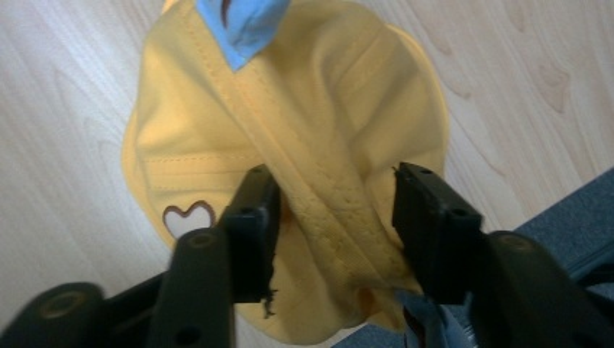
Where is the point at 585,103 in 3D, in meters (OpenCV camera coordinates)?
(0.212, -0.053, 0.237)

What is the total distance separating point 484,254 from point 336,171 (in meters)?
0.039

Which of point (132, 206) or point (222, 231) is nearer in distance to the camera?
point (222, 231)

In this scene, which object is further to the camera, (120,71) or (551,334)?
(120,71)

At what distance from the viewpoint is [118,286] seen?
199mm

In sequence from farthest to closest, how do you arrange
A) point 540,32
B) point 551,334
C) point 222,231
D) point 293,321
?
point 540,32 → point 293,321 → point 222,231 → point 551,334

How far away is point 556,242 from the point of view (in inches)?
38.77

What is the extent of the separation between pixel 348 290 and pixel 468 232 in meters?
0.038

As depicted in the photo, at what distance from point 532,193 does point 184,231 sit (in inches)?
9.85

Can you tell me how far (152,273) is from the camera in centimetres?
20.2

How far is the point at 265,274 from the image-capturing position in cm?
7.8

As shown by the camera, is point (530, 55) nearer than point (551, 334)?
No

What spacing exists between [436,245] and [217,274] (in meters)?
0.050

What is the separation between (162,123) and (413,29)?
0.179m

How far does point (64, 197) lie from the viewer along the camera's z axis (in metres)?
0.189

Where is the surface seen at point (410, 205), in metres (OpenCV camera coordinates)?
(0.030, 0.009, 0.090)

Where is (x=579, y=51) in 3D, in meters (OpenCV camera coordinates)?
(0.202, -0.090, 0.231)

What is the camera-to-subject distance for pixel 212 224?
10.0 centimetres

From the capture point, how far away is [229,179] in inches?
4.02

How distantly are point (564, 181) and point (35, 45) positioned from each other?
36.8cm

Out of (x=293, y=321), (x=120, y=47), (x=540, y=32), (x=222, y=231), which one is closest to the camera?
(x=222, y=231)

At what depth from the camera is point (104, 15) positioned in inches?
7.17

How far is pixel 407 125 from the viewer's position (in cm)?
13.0
